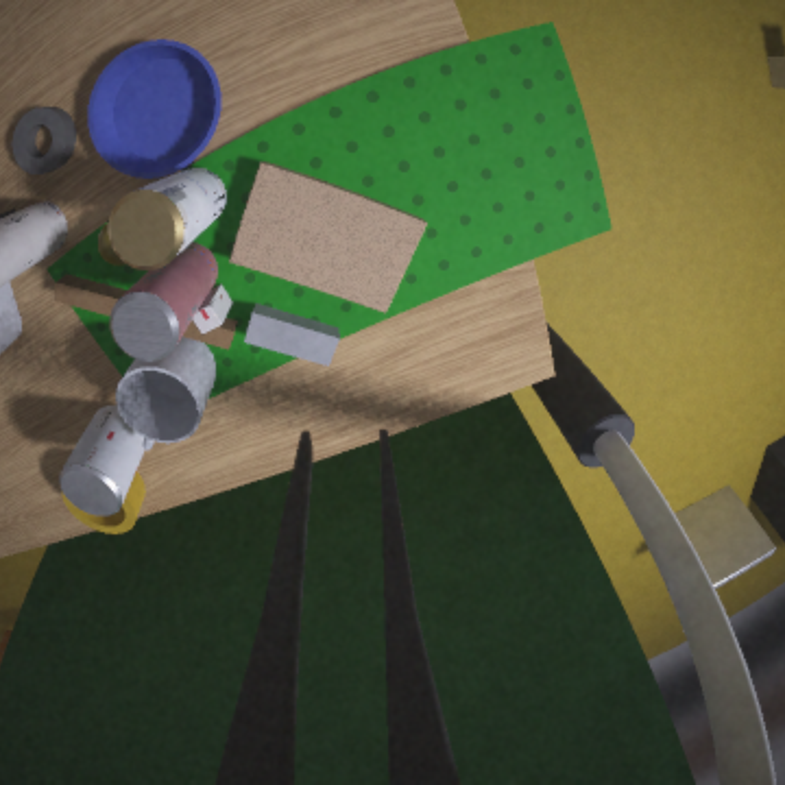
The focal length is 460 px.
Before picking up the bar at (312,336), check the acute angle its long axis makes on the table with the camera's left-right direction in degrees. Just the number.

23

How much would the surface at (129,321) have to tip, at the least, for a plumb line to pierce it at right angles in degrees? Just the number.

0

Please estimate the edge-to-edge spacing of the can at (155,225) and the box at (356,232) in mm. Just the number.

20

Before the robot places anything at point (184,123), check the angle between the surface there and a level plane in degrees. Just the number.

0

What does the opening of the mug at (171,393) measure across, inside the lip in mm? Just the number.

78

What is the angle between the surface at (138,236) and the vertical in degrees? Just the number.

90

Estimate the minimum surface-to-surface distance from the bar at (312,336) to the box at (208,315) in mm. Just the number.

22

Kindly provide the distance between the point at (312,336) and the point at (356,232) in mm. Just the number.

105

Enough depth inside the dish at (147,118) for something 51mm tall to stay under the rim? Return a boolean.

false

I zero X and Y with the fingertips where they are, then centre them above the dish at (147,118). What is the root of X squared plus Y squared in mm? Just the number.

193

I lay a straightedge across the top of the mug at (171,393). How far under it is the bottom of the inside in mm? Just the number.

71

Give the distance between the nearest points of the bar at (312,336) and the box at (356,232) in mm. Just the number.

37

